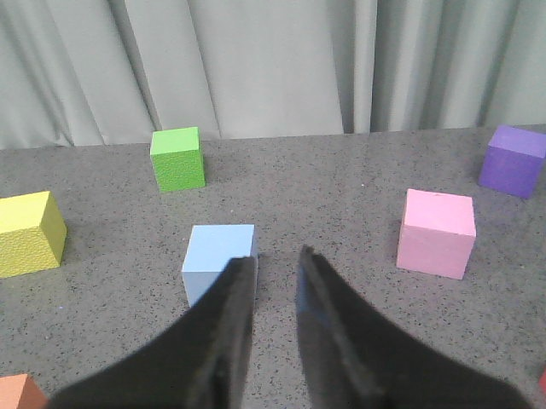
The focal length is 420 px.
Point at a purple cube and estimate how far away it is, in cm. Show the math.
Position in the image: (516, 151)
Endpoints: (505, 192), (522, 129)
Size in the image = √((522 - 505)² + (192 - 129)²) = 65 px
True size ≈ 8.0 cm
Distance from the camera = focal length × true size / size in the image = 420 × 8.0 / 65 = 51.7 cm
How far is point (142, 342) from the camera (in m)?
0.376
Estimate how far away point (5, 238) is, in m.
0.419
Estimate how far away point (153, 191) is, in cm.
56.5
